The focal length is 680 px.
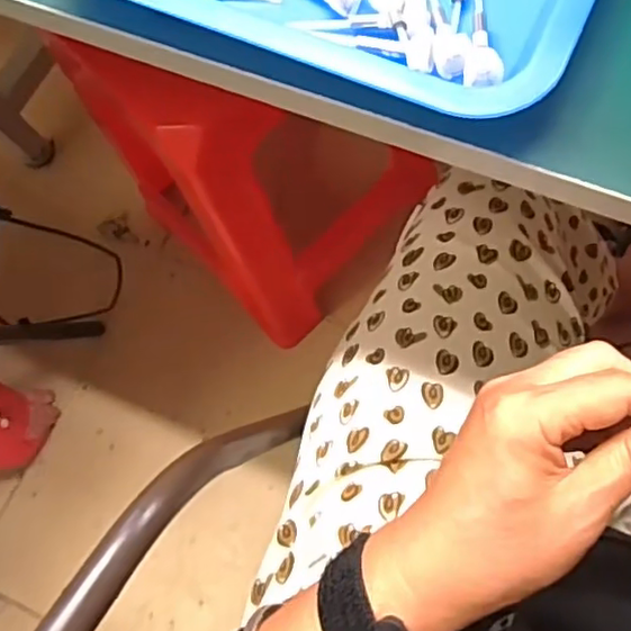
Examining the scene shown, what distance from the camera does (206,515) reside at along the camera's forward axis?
1.012 m

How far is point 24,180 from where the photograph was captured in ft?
4.103

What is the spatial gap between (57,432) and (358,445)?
0.747 meters

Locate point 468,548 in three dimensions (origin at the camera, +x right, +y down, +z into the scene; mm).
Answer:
(57, 83, 251)

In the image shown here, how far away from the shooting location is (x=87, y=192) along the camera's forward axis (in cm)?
134.9

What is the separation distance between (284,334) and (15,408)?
372 mm

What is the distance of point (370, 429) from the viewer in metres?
0.464

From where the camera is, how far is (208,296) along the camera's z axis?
1097mm

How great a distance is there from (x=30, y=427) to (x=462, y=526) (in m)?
0.944

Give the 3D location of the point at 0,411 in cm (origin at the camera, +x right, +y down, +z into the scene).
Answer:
(-40.5, 11.9, 100.5)

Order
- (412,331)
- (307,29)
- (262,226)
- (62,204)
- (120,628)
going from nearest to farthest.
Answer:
(307,29)
(412,331)
(262,226)
(120,628)
(62,204)

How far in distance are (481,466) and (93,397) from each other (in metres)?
0.933

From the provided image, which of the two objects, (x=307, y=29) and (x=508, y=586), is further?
(x=307, y=29)

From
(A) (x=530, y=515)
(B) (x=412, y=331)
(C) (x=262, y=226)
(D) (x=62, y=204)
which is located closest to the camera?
(A) (x=530, y=515)

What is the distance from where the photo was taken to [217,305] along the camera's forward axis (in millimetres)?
1089

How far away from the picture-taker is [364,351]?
0.501 meters

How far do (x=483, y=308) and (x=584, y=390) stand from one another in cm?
24.1

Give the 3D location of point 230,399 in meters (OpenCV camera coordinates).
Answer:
(-0.114, 0.118, 1.053)

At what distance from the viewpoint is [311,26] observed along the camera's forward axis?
296 mm

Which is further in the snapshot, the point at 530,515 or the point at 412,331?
the point at 412,331

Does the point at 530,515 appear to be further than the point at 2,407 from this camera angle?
No

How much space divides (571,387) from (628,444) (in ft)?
0.108

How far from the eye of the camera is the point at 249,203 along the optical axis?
74.3cm
